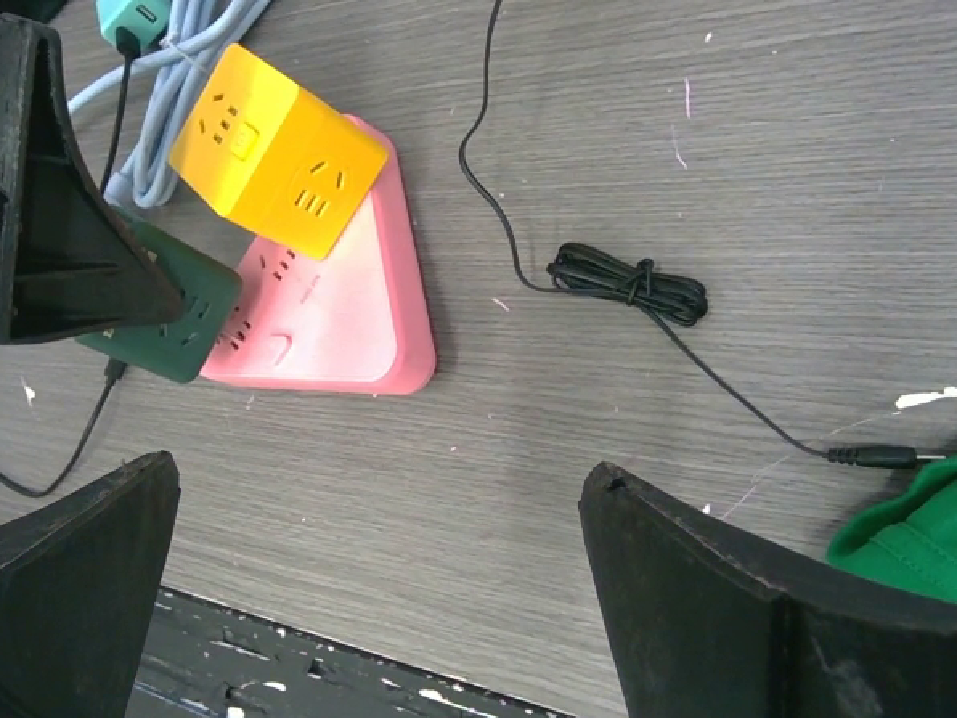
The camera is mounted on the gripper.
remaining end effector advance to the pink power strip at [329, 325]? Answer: 14.2 cm
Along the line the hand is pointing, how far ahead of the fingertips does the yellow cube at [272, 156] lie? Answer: 16.0 cm
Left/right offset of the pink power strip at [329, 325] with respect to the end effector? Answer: left by 2.3 cm
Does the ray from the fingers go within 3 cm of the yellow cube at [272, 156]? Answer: nope
